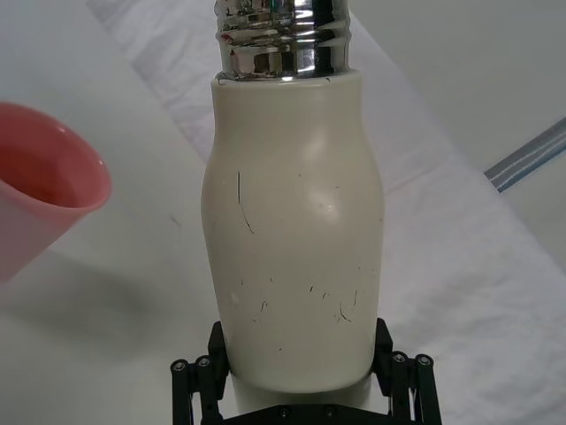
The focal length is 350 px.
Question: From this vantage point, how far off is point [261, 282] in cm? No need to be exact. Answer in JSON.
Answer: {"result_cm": 12}

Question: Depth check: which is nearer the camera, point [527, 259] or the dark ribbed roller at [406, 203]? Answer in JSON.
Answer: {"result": null}

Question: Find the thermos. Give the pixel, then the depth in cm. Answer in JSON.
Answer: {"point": [294, 249], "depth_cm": 11}

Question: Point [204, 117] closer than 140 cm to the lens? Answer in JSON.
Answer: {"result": true}

